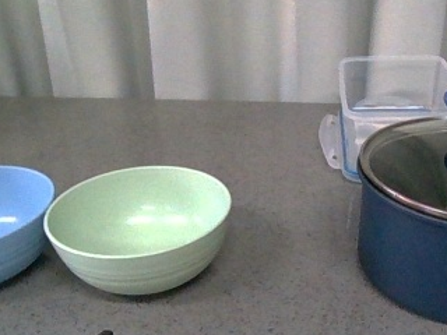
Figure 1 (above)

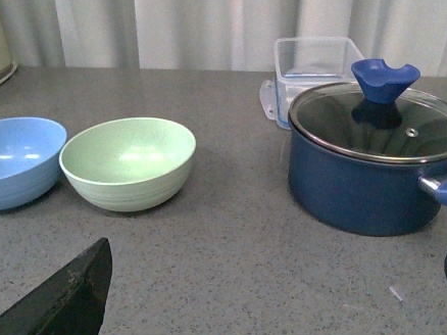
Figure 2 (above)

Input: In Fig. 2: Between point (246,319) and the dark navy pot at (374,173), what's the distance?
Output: It comes to 0.155 m.
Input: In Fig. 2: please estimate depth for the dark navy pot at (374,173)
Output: It's roughly 0.331 m from the lens.
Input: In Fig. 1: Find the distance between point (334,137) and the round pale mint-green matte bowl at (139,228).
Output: Best guess: 0.266 m.
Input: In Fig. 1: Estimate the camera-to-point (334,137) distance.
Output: It's roughly 0.630 m from the lens.
